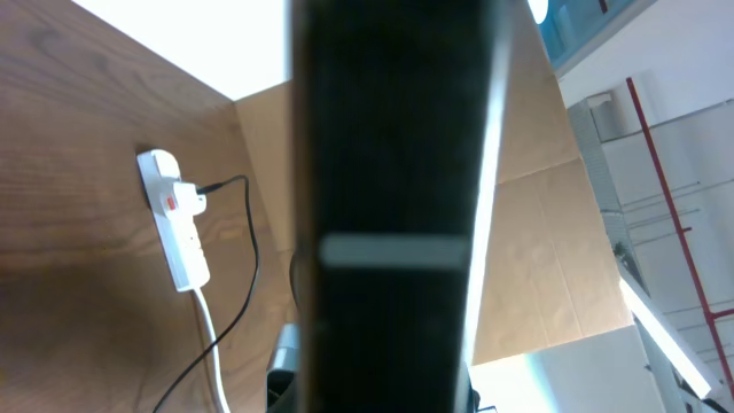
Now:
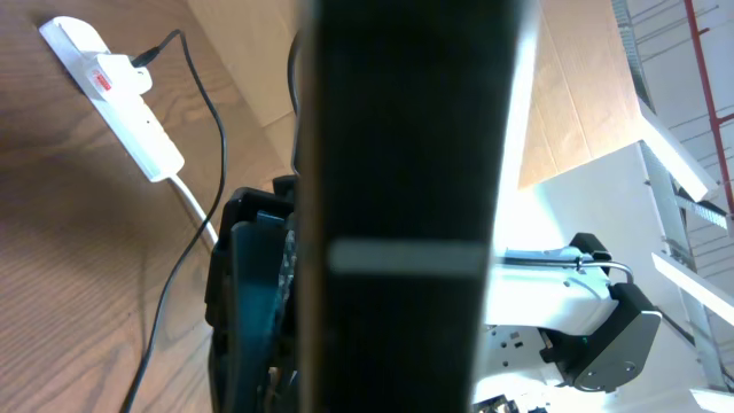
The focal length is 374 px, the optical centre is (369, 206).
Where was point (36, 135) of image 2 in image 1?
[105, 240]
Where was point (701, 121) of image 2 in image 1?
[695, 312]
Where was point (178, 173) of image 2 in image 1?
[202, 287]
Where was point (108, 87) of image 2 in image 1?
[173, 208]
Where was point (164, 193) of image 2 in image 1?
[185, 305]
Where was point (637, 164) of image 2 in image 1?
[635, 348]
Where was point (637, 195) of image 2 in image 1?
[636, 379]
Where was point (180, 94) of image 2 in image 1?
[221, 216]
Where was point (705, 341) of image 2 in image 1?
out of view
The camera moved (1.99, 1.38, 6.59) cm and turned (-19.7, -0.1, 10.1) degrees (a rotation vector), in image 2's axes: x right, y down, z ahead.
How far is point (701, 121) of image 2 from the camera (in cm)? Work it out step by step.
In image 1: (695, 312)
Lens distortion: small
Corrected for the turn = (695, 312) rotated by (19.7, 0.1, -10.1) degrees = (695, 124)
Disparity in x = 695 − 701 = -6 px, too small to triangulate
Depth by eye ≈ 260.8 cm
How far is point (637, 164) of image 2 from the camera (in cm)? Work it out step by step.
In image 1: (635, 348)
Lens distortion: small
Corrected for the turn = (635, 348) rotated by (19.7, 0.1, -10.1) degrees = (633, 168)
Disparity in x = 633 − 637 = -4 px, too small to triangulate
Depth by eye ≈ 294.9 cm
